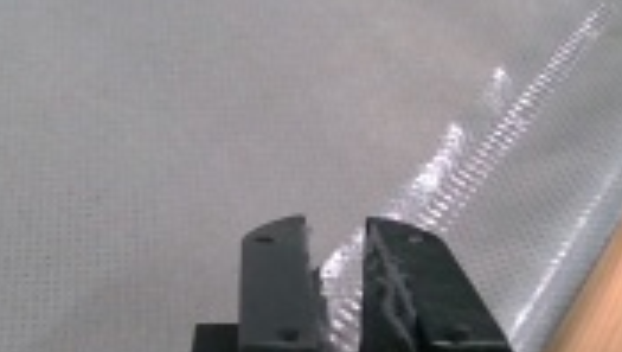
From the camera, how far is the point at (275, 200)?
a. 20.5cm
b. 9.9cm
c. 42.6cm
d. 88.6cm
a. 20.5cm
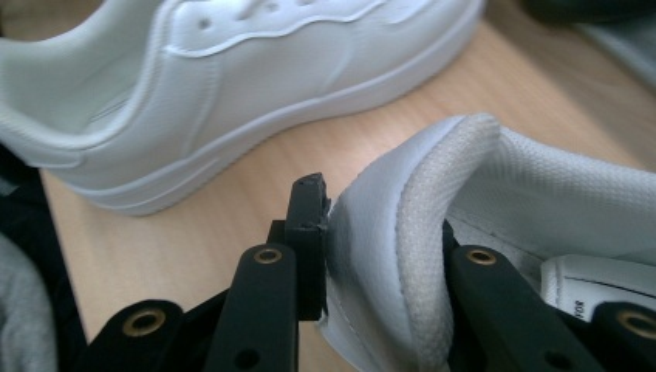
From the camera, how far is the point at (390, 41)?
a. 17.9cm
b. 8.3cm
a. 17.9cm
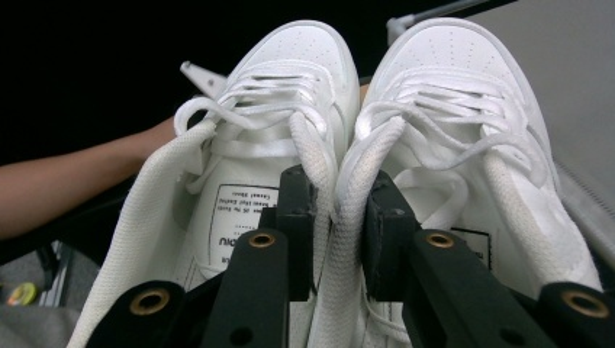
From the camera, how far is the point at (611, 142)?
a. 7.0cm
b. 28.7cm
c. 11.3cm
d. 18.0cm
b. 28.7cm
